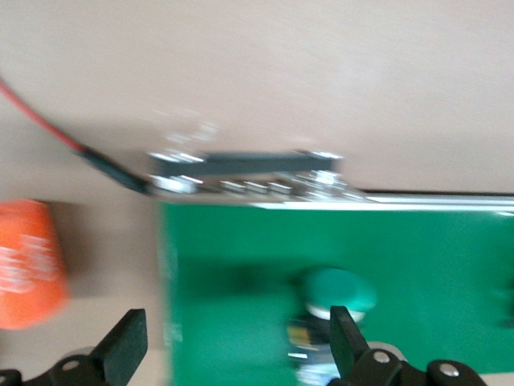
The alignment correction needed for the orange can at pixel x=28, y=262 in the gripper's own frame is 15 centimetres to the left and 1 centimetre up.
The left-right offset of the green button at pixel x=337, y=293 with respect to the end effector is 6 centimetres to the right.
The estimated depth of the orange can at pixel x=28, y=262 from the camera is 21 centimetres.
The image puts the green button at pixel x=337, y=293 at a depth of 21 centimetres.
